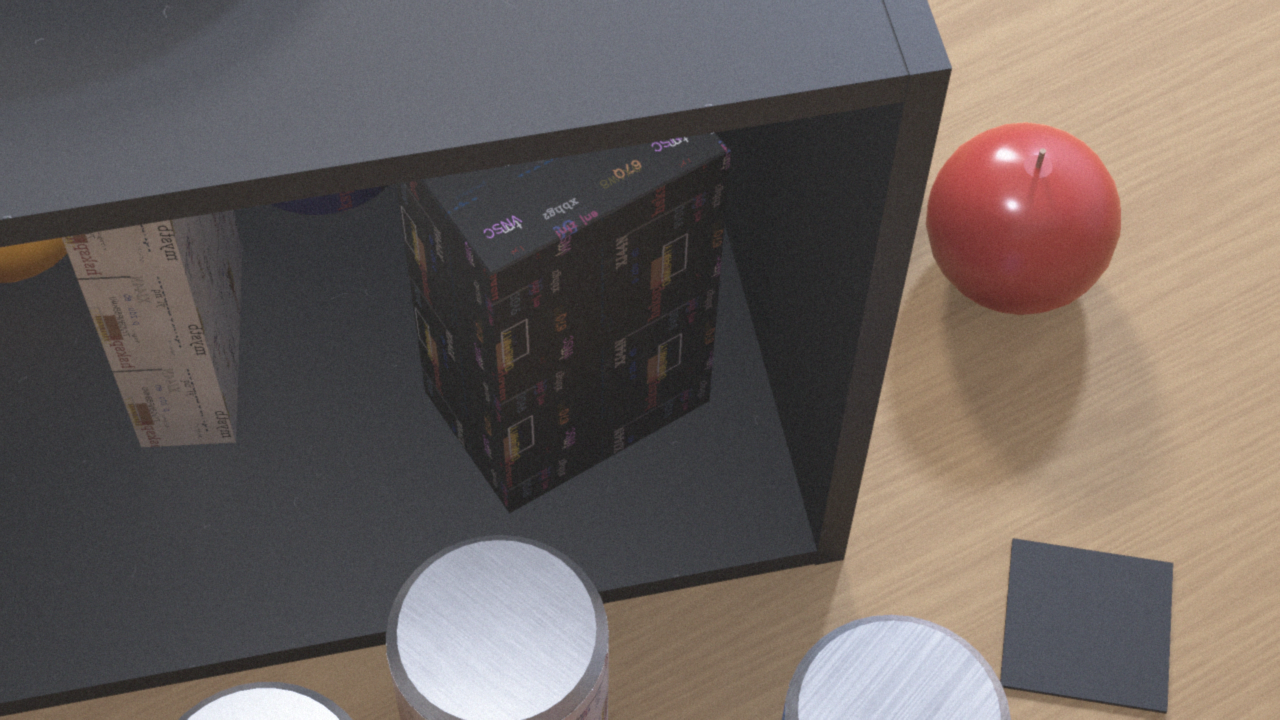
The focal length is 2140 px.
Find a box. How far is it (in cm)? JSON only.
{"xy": [567, 303], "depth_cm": 74.0}
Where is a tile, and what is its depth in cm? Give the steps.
Pixel: (1088, 626)
Opposite edges: (1006, 613), (1169, 638)
Size in pixels = √((1169 - 1006)² + (638 - 613)²) = 165 px
Actual size ≈ 6.3 cm
Depth = focal length × actual size / size in pixels = 2140 × 6.3 / 165 = 81.7 cm
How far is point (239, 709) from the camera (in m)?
0.693
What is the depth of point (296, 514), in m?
0.840
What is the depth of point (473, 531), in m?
0.837
